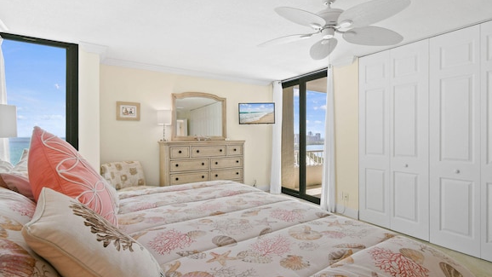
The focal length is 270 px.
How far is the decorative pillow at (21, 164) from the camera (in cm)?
166.5
